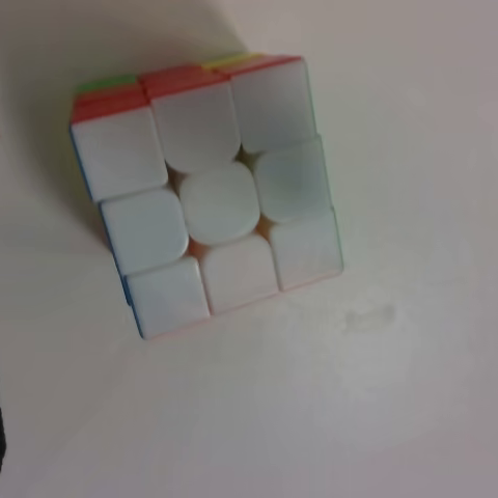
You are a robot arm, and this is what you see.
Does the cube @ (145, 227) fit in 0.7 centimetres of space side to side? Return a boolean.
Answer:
False
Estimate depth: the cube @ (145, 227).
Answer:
15 centimetres, roughly.
